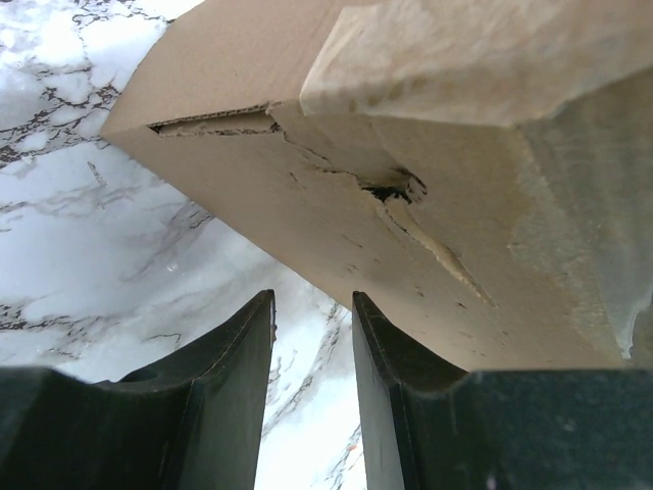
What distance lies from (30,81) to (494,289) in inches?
6.73

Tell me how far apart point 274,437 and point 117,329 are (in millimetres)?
120

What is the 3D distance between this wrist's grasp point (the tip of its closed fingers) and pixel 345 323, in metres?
0.119

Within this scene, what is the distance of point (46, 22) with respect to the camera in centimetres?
13.7

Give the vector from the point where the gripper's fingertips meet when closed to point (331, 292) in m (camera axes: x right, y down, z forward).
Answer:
(0.007, 0.005, 0.077)

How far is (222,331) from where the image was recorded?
0.102 metres

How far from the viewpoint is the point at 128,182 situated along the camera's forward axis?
0.533 ft

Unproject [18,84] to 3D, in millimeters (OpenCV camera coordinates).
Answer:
(-106, -56, 135)

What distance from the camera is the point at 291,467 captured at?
0.252 m

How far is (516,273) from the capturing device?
10.6cm

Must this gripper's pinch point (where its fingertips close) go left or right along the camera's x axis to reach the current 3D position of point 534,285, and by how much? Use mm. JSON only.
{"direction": "right", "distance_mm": 62}

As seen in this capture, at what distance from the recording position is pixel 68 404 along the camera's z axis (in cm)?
3.7

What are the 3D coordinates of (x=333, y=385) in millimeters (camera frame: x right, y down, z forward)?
(3, 90, 266)

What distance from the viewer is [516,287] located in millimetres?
115

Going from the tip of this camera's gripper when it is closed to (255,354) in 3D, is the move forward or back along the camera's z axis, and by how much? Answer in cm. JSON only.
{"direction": "back", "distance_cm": 4.3}

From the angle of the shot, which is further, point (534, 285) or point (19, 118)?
point (19, 118)

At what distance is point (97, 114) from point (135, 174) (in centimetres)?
2.5

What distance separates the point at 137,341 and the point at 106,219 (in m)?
0.055

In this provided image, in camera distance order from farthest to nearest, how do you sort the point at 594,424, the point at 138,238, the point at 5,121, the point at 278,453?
the point at 278,453
the point at 138,238
the point at 5,121
the point at 594,424

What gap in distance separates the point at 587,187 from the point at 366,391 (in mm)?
63

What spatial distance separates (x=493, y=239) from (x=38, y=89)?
0.515 feet

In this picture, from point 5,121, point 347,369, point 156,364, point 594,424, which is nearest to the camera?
point 594,424

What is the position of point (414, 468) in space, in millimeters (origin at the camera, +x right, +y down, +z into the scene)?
(12, 31, 57)

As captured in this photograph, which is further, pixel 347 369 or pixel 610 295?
pixel 347 369

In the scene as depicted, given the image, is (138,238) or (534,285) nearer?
(534,285)

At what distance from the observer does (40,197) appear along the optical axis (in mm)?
144

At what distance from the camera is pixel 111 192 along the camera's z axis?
0.159 metres
